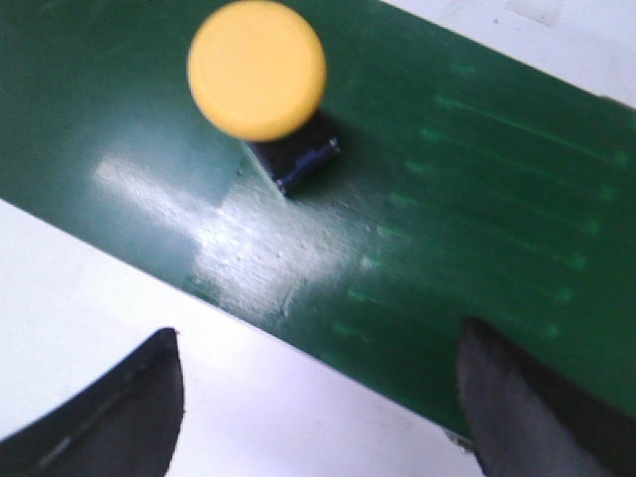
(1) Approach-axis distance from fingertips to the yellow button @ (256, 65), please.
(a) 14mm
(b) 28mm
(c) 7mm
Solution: (b)
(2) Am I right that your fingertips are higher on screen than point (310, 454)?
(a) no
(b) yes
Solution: (b)
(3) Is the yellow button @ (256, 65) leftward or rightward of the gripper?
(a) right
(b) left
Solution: (b)
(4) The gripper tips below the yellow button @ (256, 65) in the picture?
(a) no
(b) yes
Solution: (b)
